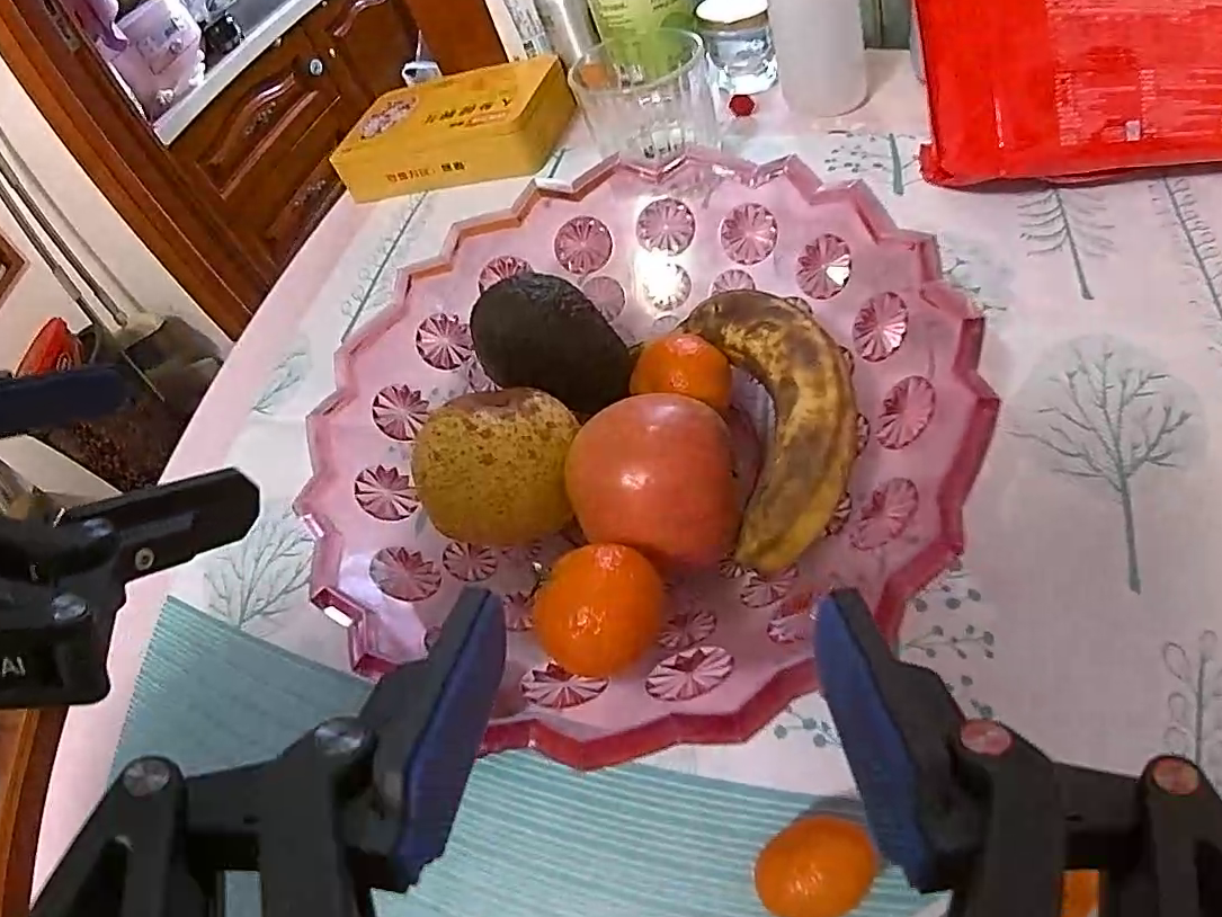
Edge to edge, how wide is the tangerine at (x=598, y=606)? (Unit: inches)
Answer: Best guess: 1.6 in.
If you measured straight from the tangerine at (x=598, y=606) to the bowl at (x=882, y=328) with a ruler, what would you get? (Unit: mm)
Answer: I'd say 157 mm.
